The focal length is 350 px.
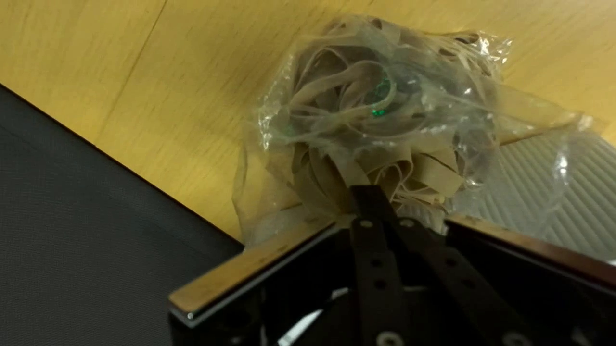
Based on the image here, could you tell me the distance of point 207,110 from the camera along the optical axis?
37.6 centimetres

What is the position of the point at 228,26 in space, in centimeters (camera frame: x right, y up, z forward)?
(-7.2, 13.5, 32.3)

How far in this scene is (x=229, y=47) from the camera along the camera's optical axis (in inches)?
13.14

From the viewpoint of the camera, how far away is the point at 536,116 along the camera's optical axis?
31.7 centimetres

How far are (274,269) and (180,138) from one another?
0.336 meters

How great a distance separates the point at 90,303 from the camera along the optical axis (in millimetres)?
375

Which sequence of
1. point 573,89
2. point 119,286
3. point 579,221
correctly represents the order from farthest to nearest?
point 119,286, point 573,89, point 579,221

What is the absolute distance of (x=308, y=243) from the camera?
0.113 meters

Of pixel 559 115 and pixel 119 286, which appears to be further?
pixel 119 286

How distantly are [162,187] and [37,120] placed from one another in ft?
0.527

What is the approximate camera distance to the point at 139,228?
0.445m

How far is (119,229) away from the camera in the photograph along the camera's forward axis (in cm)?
43.1

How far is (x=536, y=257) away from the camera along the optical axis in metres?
0.103

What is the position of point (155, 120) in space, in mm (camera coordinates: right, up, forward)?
(-170, 59, 394)

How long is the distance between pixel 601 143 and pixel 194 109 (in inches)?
14.65

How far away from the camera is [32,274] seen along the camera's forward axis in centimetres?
36.1

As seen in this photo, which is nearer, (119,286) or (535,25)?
(535,25)

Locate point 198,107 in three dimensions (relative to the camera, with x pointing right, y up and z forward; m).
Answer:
(-0.115, 0.070, 0.375)

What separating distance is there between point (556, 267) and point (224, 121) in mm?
333

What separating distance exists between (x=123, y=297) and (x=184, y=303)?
1.228 feet

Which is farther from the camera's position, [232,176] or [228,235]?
[228,235]

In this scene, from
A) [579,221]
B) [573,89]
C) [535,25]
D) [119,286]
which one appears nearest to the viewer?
[579,221]

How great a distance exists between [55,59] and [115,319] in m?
0.284
